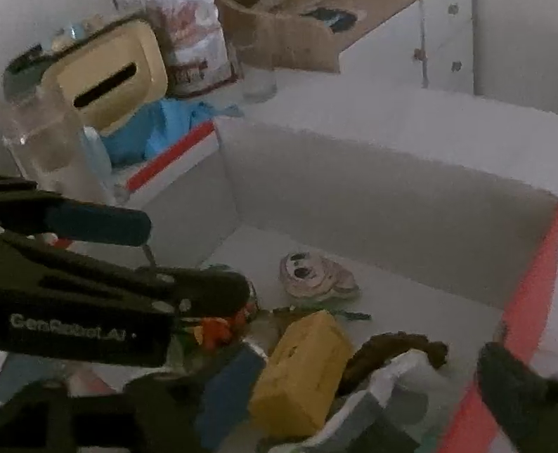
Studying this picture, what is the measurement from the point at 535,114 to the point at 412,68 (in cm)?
41.8

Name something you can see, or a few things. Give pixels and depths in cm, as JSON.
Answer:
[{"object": "white-green packet", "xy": [374, 426], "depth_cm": 23.2}, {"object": "yellow carton", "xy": [303, 370], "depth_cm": 25.9}]

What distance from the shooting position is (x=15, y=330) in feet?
0.402

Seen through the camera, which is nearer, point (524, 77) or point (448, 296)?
point (448, 296)

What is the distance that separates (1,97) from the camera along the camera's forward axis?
0.657 metres

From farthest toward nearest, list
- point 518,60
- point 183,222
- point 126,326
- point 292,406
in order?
point 518,60 → point 183,222 → point 292,406 → point 126,326

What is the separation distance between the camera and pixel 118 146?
588mm

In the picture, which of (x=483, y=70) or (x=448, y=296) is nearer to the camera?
(x=448, y=296)

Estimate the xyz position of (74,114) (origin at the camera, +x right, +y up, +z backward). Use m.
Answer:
(-0.161, 0.086, -0.380)

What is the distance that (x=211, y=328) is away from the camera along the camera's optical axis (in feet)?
1.024

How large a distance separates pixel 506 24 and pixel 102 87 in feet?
2.959

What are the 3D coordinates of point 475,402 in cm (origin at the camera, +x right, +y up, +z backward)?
(7.7, -7.1, -19.0)

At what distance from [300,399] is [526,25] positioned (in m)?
1.085

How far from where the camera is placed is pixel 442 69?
0.997 m

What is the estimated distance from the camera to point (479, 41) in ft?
3.675

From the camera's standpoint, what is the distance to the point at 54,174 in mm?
376

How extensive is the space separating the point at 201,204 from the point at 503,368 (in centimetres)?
33.6

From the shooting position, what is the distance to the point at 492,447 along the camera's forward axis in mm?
260
